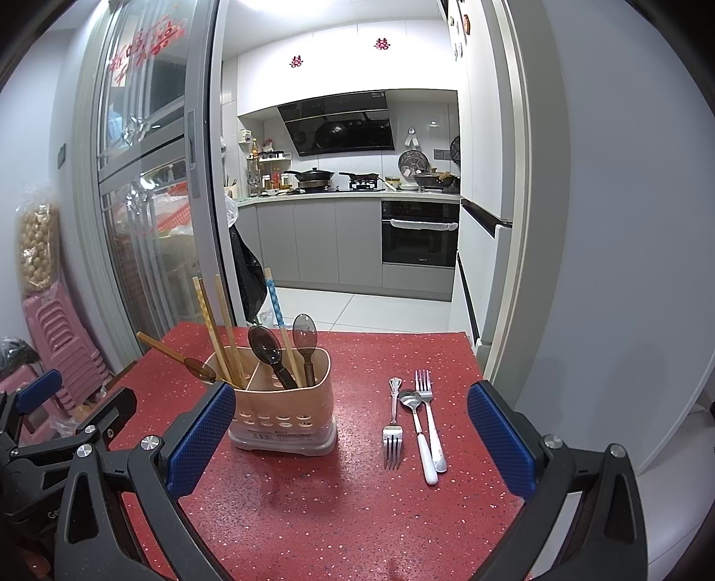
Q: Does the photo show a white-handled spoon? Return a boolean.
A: True
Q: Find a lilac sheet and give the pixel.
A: I don't see a lilac sheet.
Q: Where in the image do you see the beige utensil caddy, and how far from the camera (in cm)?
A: (286, 416), 29 cm
